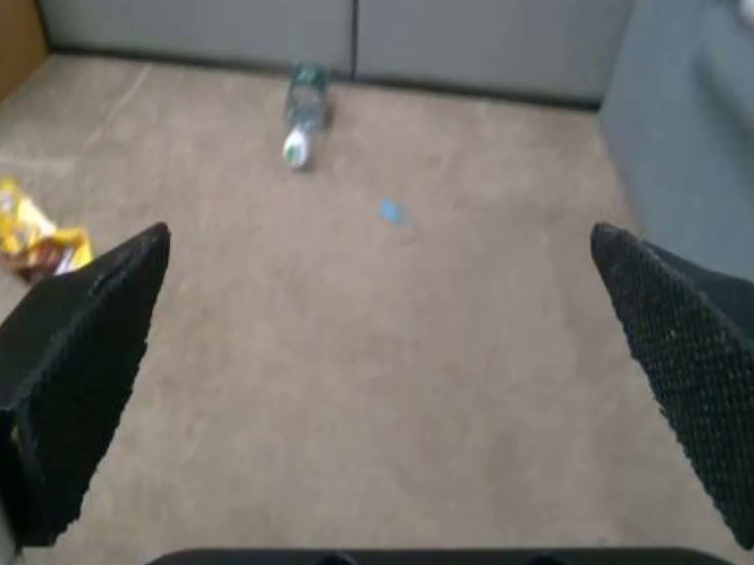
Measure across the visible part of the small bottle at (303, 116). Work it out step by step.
Actual size ≈ 6.6 cm
Opposite edges: (286, 115), (327, 119)
Apparent size = √((327 - 286)² + (119 - 115)²) = 41 px
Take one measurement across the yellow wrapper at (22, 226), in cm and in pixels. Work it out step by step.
Actual size ≈ 7.3 cm
Opposite edges: (1, 257), (38, 206)
Apparent size = √((38 - 1)² + (257 - 206)²) = 63 px
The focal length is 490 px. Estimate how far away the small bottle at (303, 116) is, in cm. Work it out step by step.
Depth = focal length × actual size / apparent size = 490 × 6.6 / 41 = 78.9 cm
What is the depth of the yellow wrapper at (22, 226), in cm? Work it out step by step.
Depth = focal length × actual size / apparent size = 490 × 7.3 / 63 = 56.8 cm
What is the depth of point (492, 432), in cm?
43.6
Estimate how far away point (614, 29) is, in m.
0.75
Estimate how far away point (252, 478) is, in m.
0.41
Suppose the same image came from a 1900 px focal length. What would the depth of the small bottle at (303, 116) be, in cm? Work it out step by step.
Depth = focal length × actual size / apparent size = 1900 × 6.6 / 41 = 305.9 cm
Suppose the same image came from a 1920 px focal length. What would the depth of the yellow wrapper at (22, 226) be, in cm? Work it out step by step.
Depth = focal length × actual size / apparent size = 1920 × 7.3 / 63 = 222.5 cm
